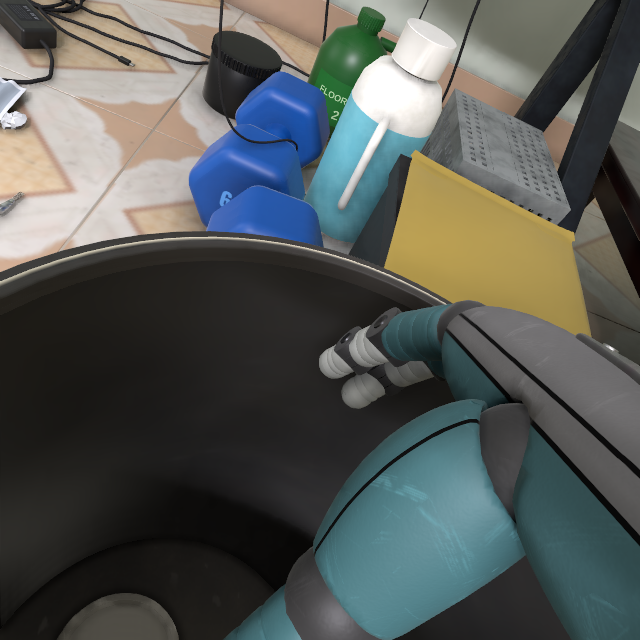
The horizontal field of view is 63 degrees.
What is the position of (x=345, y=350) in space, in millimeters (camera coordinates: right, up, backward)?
(8, -10, -172)

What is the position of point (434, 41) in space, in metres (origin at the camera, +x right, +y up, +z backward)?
(0.134, 0.327, -0.608)

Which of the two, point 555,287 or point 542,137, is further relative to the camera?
point 542,137

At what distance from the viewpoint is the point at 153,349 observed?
0.692 feet

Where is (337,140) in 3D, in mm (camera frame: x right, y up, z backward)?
(24, 247, -711)

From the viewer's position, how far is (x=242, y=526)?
38.3 cm

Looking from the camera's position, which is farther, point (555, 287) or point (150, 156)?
point (150, 156)

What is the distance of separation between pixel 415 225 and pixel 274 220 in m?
0.149

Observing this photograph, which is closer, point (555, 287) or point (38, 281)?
point (38, 281)

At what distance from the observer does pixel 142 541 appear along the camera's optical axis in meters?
0.405

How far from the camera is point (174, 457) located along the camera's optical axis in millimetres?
304

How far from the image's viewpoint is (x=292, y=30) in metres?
1.253

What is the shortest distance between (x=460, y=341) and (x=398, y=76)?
24.40 inches

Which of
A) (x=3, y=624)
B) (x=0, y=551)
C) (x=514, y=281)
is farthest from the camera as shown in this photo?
(x=514, y=281)

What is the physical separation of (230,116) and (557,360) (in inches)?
36.00

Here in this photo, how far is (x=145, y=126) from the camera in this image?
2.620 feet

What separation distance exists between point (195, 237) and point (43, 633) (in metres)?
0.327

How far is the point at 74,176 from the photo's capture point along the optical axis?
0.671 meters

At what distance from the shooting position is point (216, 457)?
312mm

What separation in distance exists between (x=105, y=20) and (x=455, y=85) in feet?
2.644

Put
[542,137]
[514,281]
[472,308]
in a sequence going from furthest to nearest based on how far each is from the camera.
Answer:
[542,137] > [514,281] > [472,308]

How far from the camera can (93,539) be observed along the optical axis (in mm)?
360

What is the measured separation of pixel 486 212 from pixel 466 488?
0.597 meters
